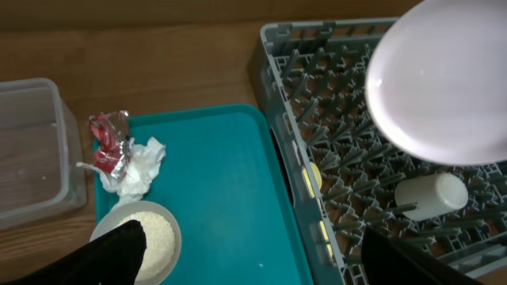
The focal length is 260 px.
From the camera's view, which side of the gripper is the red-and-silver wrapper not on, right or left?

Right

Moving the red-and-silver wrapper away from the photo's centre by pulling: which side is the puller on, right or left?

Left

